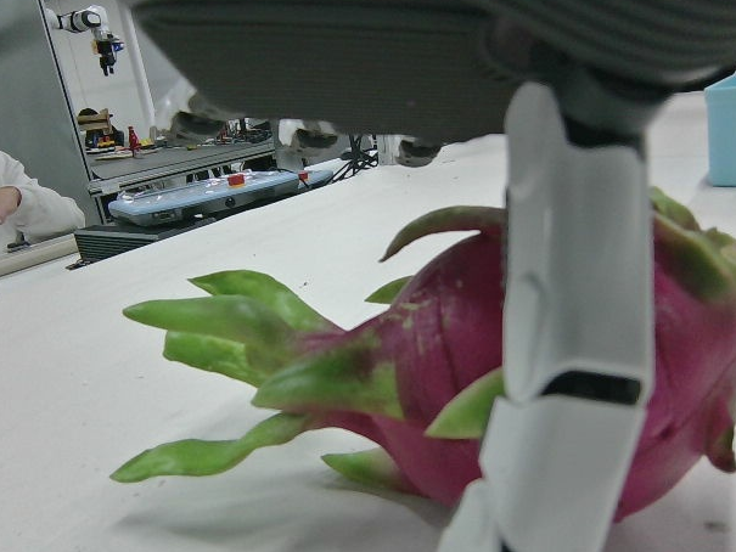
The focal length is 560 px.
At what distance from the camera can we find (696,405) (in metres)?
0.147

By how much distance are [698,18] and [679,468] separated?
0.137 m

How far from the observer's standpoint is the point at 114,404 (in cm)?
32.2

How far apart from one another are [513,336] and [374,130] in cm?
4.4

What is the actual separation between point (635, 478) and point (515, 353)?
0.100 m

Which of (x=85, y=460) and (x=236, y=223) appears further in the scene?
(x=236, y=223)

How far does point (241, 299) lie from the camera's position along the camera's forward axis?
0.213 m

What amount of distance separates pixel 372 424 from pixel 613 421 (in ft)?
0.402

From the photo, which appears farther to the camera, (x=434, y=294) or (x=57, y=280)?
(x=57, y=280)

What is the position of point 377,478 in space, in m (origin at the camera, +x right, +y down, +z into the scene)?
(0.004, 0.082, 0.227)

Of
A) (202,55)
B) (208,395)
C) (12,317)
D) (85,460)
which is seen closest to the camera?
(202,55)

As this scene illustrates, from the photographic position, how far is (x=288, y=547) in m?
0.203

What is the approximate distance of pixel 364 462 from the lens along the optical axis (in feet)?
0.761

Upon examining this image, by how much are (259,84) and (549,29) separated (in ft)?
0.151

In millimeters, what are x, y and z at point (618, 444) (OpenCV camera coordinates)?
(33, 22, 75)

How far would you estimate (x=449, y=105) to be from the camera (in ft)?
0.306

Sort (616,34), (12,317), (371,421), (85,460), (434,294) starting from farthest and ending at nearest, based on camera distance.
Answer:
(12,317)
(85,460)
(371,421)
(434,294)
(616,34)

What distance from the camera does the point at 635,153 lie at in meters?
0.073

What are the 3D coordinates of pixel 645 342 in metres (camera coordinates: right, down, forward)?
(0.036, 0.009, 0.073)

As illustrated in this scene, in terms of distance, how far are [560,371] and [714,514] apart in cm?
16.6

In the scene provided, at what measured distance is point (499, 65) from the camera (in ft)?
0.263

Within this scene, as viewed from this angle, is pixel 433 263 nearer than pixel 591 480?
No

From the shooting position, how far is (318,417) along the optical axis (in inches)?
7.65
